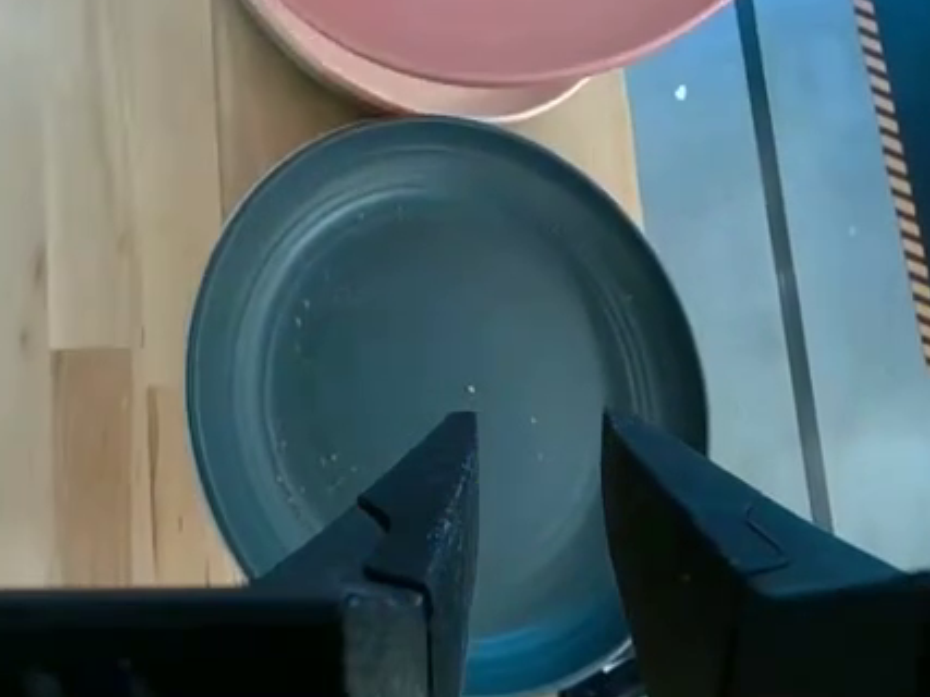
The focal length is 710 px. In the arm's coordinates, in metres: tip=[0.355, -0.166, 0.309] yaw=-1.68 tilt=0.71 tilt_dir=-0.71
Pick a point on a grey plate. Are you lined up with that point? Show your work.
Grey plate: at (434, 284)
Going straight down, the gripper lands at: (330, 454)
Gap right in the image ≈ 0.038 m
Gap up in the image ≈ 0.061 m
Image right, in the arm's axes = (cos(yaw), sin(yaw)) = (cos(-1.68), sin(-1.68)) = (-0.109, -0.994)
Image up, in the arm's axes = (-sin(yaw), cos(yaw)) = (0.994, -0.109)
Move = gap right * image right + gap up * image up = 0.038 * (-0.109, -0.994) + 0.061 * (0.994, -0.109) = (0.056, -0.044) m
New position = tip + move = (0.355, -0.166) + (0.056, -0.044) = (0.411, -0.210) m
Distance to move = sqrt(0.056^2 + (-0.044)^2) = 0.071 m
Lined up (within 0.02 m)? 0.071 >= 0.02, so no
